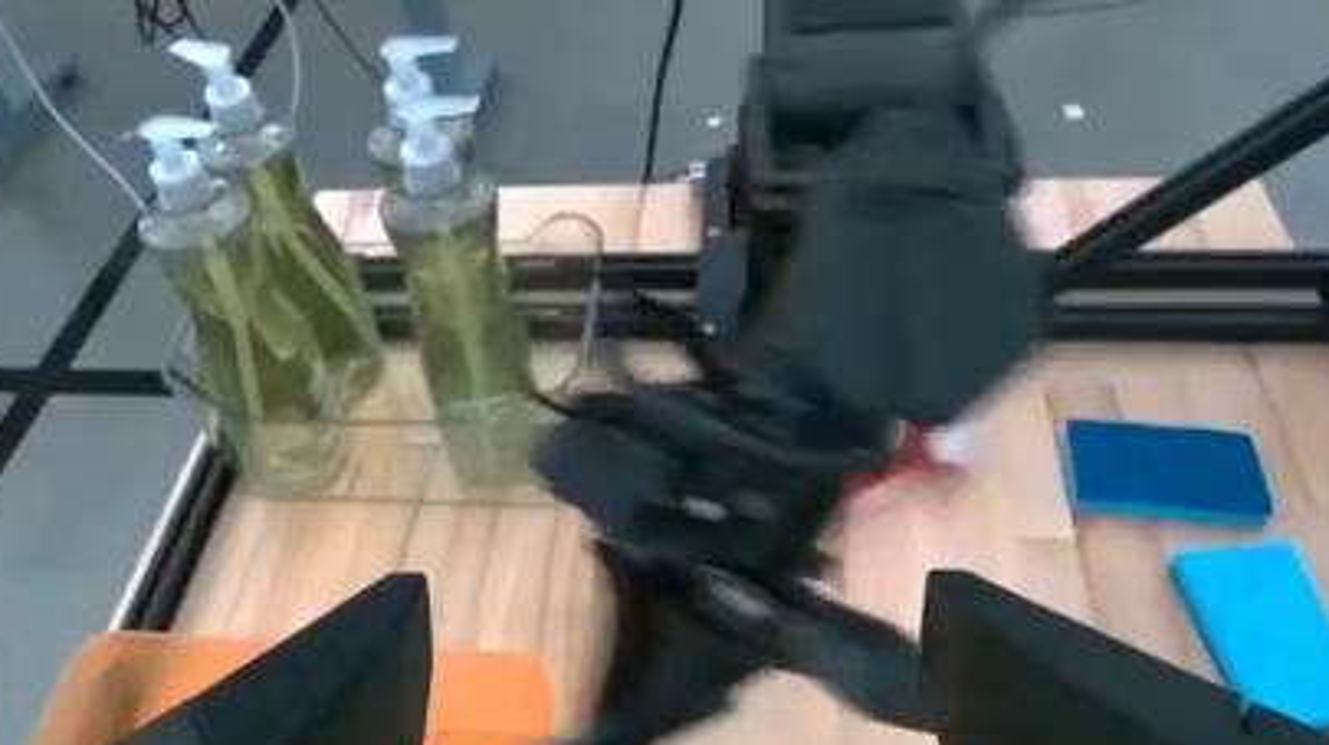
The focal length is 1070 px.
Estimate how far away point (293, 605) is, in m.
0.633
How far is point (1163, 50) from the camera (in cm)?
252.0
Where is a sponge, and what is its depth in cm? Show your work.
Location: (1160, 470)
Opposite edges: (1065, 464), (1264, 480)
Size in pixels = sqrt((1264 - 1065)^2 + (480 - 464)^2) = 200 px
Physical size ≈ 11.0 cm
Depth = focal length * physical size / size in pixels = 1070 * 11.0 / 200 = 58.9 cm
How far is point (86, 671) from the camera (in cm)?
54.8
